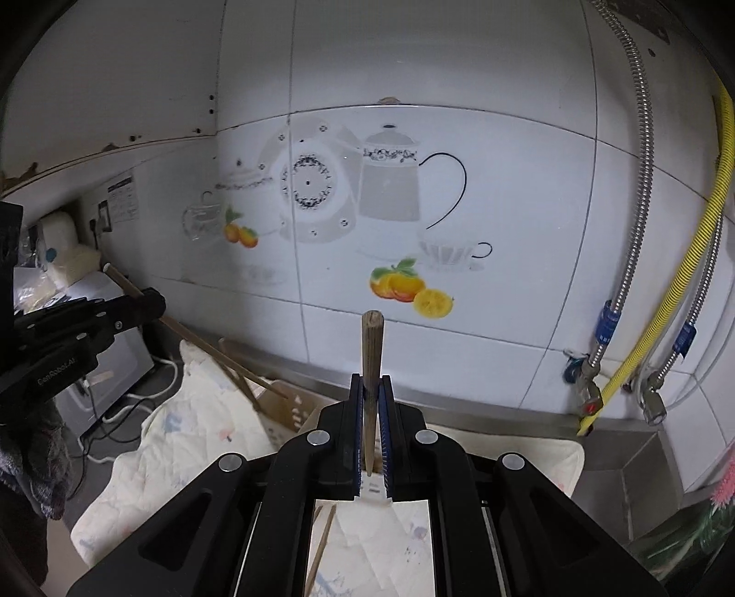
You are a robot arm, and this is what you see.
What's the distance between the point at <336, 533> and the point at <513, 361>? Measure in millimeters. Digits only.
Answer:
331
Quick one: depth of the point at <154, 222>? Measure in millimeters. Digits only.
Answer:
414
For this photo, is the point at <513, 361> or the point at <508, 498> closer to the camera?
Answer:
point at <508, 498>
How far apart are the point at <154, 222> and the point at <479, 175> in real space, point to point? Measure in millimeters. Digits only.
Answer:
551
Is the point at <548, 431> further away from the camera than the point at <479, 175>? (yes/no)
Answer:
yes
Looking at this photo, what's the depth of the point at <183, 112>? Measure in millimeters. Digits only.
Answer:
228
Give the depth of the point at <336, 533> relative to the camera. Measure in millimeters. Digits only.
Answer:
299
